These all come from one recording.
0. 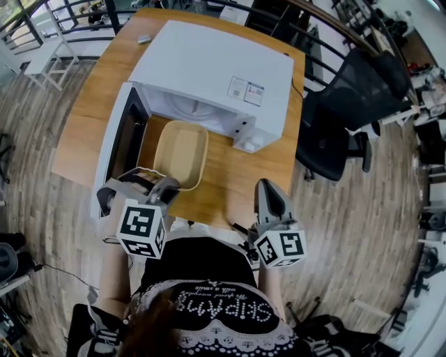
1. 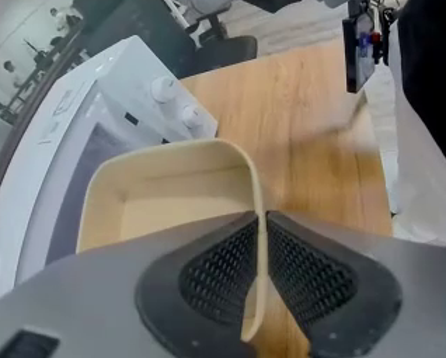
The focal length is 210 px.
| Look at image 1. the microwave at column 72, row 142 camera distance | 23 centimeters. |
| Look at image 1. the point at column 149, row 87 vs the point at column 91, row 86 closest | The point at column 91, row 86. |
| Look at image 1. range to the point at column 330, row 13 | 125 centimeters. |
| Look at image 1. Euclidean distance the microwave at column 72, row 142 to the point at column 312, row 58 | 46 centimeters. |
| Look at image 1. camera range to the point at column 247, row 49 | 96 centimeters. |
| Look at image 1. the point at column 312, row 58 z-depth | 38 centimeters. |
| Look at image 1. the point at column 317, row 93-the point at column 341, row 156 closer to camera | The point at column 341, row 156. |
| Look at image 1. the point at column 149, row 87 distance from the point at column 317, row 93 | 30 centimeters. |
